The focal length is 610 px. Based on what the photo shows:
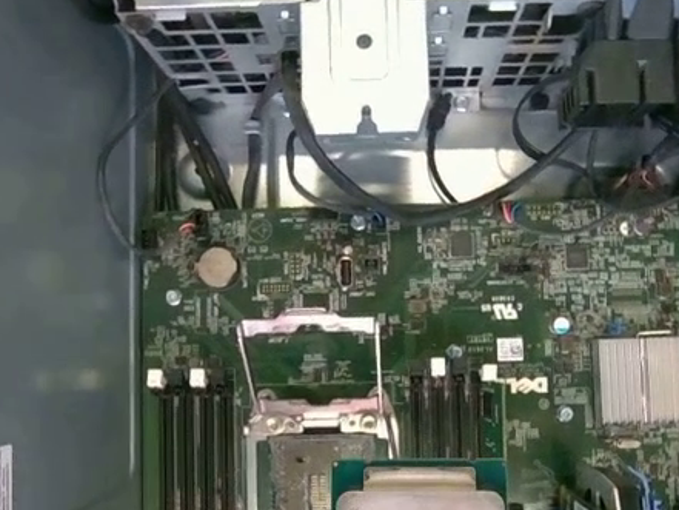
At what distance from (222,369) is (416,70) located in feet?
0.558

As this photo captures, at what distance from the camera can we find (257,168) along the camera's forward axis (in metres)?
0.337

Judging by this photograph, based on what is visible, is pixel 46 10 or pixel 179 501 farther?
pixel 179 501

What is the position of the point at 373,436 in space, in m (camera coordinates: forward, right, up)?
(0.292, 0.017, -0.089)

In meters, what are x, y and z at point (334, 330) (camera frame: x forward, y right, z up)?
(0.306, -0.002, -0.038)

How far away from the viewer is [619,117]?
0.251 meters

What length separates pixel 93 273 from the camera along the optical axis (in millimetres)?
273

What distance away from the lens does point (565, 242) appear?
0.992ft

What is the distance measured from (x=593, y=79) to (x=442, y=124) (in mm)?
96

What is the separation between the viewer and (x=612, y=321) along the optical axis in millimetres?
294

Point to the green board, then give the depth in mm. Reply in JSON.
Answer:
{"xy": [542, 278], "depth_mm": 301}

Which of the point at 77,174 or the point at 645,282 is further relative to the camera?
the point at 645,282

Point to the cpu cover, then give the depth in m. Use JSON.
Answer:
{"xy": [311, 328], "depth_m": 0.307}

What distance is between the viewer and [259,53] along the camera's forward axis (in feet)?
0.947

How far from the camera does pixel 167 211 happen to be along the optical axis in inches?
12.65

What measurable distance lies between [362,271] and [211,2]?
13.7 centimetres

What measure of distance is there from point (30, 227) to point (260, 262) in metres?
0.114

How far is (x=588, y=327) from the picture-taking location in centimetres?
29.5

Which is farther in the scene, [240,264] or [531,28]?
[240,264]
